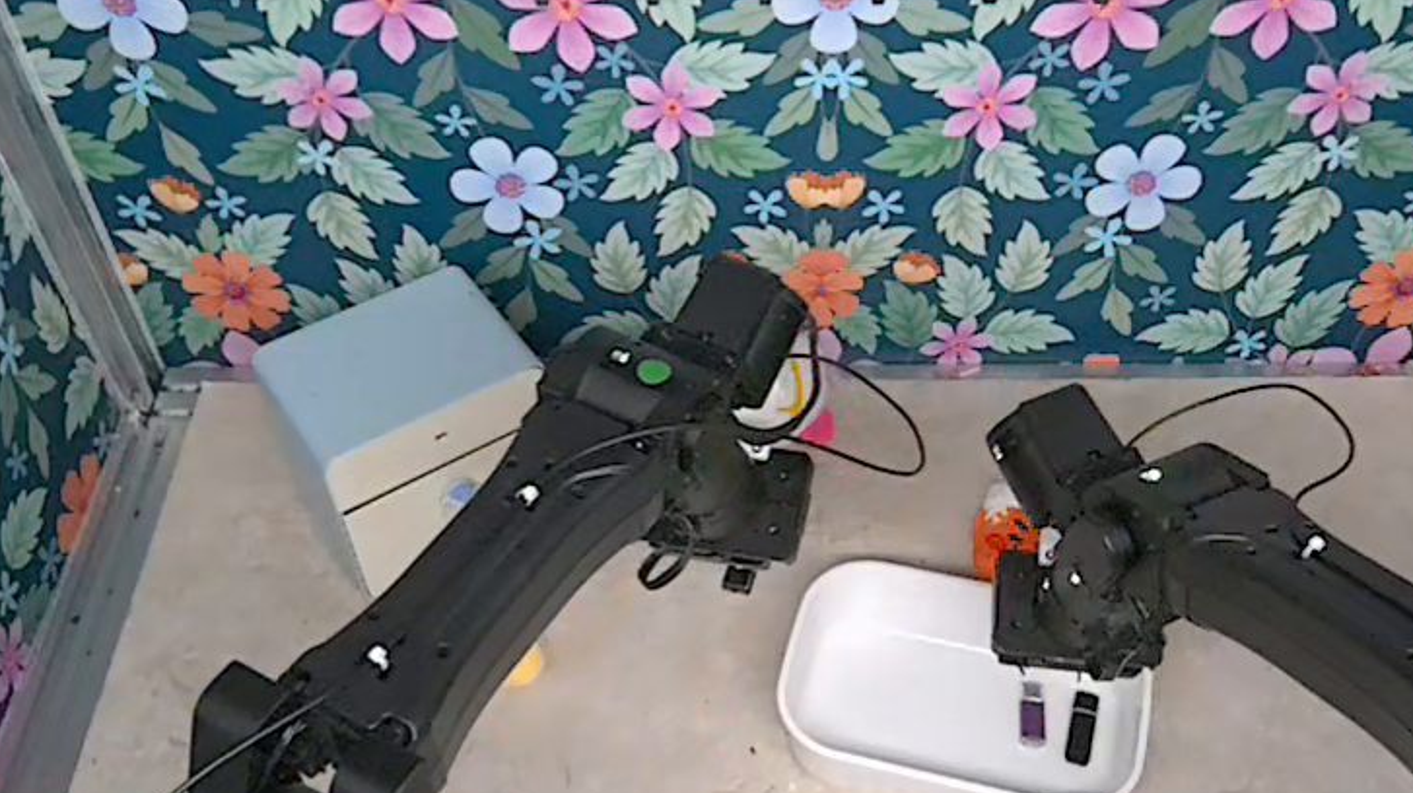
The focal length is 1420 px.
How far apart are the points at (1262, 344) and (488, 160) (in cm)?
68.4
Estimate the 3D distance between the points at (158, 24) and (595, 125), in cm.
31.6
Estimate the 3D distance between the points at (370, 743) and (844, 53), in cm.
70.4
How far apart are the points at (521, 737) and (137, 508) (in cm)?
41.4
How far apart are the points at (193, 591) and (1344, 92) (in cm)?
95.4
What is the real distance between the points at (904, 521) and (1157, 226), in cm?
32.0
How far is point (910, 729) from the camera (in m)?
1.000
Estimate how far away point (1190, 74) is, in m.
1.049
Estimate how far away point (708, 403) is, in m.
0.646
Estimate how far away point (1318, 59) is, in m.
1.043
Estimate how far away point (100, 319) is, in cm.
120.0
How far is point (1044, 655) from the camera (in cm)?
85.3
